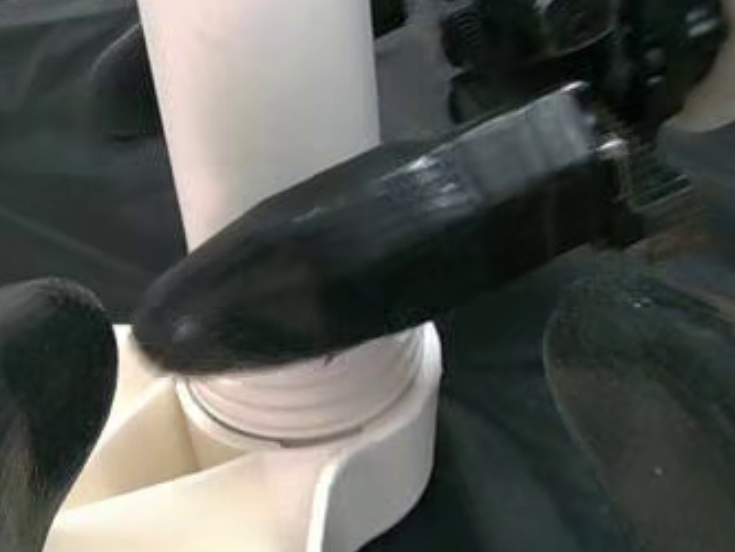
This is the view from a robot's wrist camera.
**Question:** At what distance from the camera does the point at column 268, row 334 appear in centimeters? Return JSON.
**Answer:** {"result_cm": 13.4}

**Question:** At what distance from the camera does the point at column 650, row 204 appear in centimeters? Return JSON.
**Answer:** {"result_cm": 14.3}

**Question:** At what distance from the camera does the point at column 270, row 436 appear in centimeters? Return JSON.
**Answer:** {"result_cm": 17.6}

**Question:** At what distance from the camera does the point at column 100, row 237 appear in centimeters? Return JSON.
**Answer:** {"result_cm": 26.7}

